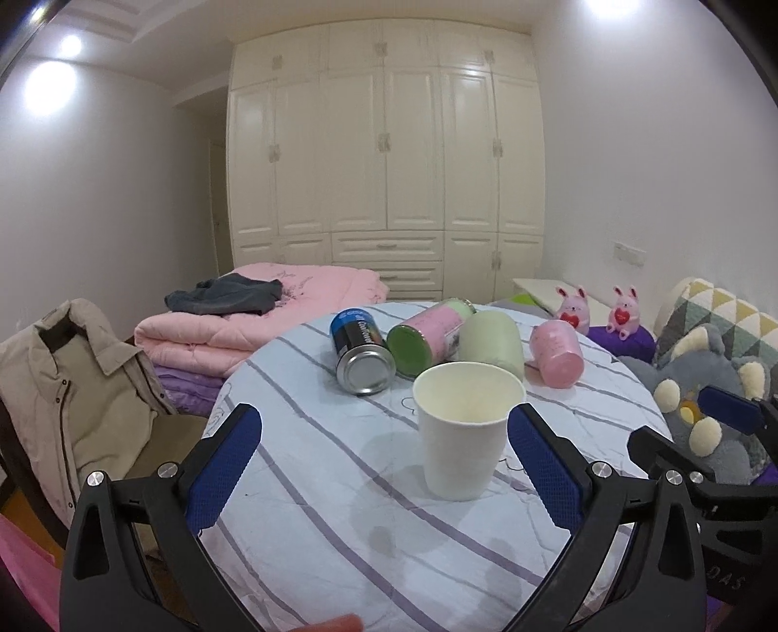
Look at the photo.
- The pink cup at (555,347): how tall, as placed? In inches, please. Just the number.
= 2.2
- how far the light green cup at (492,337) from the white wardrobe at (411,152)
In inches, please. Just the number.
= 74.5
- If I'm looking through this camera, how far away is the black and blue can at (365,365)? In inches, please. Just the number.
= 12.0
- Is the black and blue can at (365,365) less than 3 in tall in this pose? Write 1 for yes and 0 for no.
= 1
